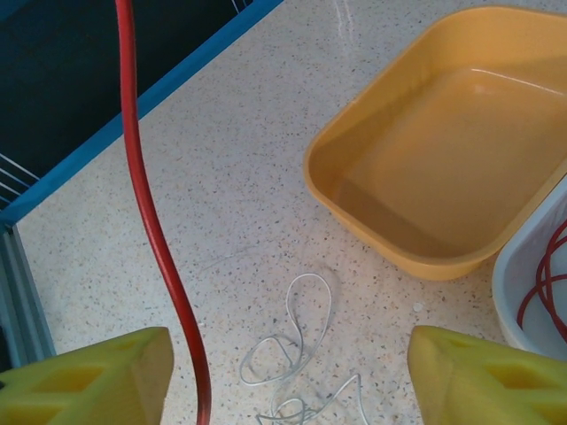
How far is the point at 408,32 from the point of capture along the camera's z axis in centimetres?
42.0

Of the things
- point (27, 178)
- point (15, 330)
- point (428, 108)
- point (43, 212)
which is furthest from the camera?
point (27, 178)

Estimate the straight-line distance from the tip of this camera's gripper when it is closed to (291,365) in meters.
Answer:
0.199

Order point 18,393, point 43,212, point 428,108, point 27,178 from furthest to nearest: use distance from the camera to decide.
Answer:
point 27,178, point 43,212, point 428,108, point 18,393

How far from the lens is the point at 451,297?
26.1 centimetres

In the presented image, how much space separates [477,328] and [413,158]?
158mm

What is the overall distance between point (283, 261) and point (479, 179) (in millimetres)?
185

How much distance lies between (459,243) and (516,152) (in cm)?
10.0

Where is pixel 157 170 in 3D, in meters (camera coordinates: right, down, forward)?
(-0.163, -0.058, 0.443)

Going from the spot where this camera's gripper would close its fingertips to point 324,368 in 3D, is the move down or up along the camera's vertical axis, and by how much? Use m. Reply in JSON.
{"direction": "down", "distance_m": 0.082}

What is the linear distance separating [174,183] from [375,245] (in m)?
0.268

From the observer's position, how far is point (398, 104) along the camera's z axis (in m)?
0.337

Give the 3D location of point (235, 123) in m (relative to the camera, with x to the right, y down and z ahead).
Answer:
(-0.063, -0.117, 0.440)

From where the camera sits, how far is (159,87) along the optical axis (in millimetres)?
567

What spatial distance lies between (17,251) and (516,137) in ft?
1.933

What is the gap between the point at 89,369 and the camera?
7.1 centimetres

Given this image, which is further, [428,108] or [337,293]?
[428,108]

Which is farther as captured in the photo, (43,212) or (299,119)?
(43,212)

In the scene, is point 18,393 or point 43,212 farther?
point 43,212

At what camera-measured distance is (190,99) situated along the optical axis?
49.5 centimetres

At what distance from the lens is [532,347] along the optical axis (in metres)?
0.176

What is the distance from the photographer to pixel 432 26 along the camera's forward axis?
1.032 feet

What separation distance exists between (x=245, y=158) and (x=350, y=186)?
13.4 cm

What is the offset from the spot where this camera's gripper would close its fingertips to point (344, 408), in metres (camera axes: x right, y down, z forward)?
(0.041, 0.104, 0.154)

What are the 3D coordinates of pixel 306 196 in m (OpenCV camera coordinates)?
(0.021, -0.020, 0.350)

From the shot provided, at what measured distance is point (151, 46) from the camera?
1.761 ft

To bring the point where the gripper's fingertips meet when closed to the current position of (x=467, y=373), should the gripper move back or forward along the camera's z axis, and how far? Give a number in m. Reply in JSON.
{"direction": "back", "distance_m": 0.027}
